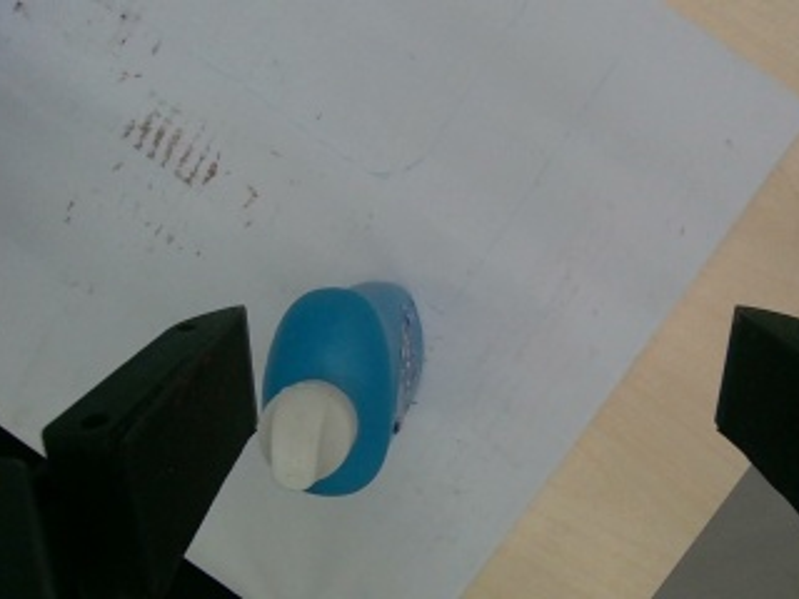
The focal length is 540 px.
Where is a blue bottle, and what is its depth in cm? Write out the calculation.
Position in the image: (343, 370)
Edges: (322, 492), (357, 285)
Size in the image = √((357 − 322)² + (492 − 285)²) = 210 px
True size ≈ 8.3 cm
Distance = focal length × true size ÷ size in the image = 540 × 8.3 ÷ 210 = 21.3 cm
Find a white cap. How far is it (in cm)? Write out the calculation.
Position in the image: (305, 430)
Edges: (266, 452), (353, 409)
Size in the image = √((353 − 266)² + (452 − 409)²) = 97 px
True size ≈ 3.2 cm
Distance = focal length × true size ÷ size in the image = 540 × 3.2 ÷ 97 = 17.8 cm
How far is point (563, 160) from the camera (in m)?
0.364
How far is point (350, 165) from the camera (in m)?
0.371
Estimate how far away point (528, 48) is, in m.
0.363
